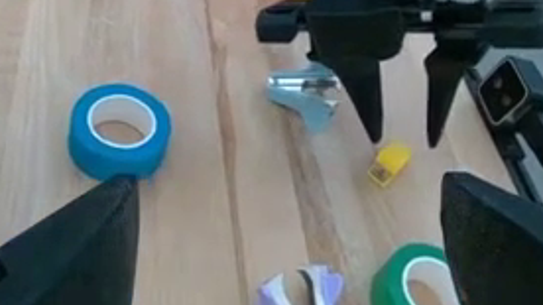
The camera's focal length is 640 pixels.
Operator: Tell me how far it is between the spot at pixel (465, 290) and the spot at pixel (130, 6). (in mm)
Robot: 430
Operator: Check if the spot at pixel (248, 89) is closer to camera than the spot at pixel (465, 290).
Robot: No
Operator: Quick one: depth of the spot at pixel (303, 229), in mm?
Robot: 410
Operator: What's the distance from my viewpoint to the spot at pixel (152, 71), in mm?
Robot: 451
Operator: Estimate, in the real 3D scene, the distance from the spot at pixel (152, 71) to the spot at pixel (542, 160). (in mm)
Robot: 299
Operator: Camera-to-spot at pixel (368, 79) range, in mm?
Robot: 416
